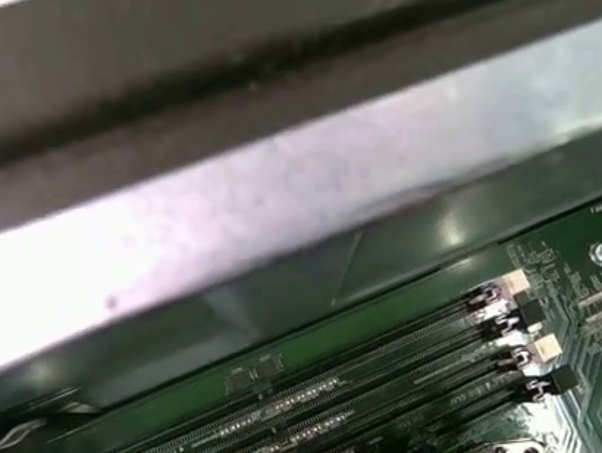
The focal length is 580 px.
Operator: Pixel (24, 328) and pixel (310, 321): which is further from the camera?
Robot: Pixel (310, 321)
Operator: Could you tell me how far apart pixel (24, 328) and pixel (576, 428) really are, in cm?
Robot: 18.2 cm
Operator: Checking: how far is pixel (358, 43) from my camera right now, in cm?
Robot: 3.4 cm
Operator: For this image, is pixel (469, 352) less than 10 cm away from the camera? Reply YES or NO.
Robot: NO
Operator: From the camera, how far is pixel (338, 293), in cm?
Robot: 15.9 cm
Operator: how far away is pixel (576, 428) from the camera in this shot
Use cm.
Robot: 17.1 cm
